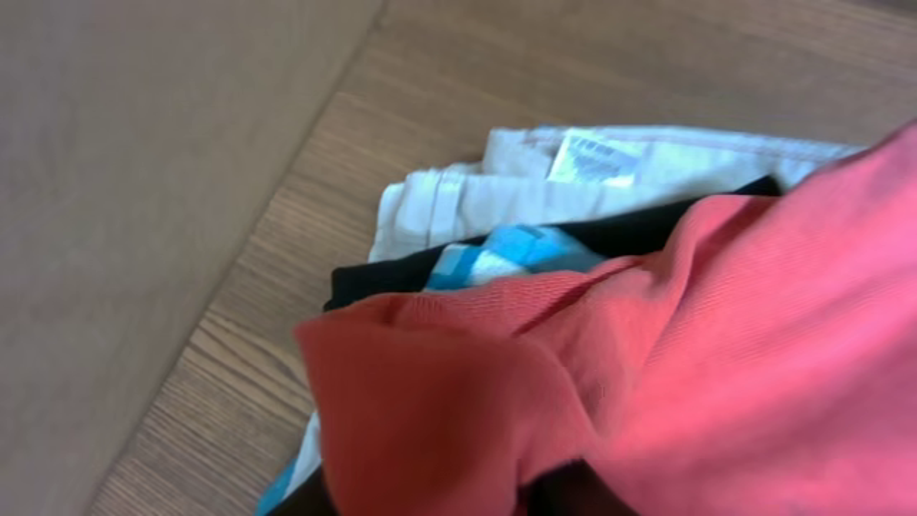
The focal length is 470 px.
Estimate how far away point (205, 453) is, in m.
0.294
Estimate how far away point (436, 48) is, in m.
0.336
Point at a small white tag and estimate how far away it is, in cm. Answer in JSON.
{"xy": [591, 162], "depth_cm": 22.4}
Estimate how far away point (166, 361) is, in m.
0.305
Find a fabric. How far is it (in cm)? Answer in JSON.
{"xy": [447, 207], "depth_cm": 23.9}
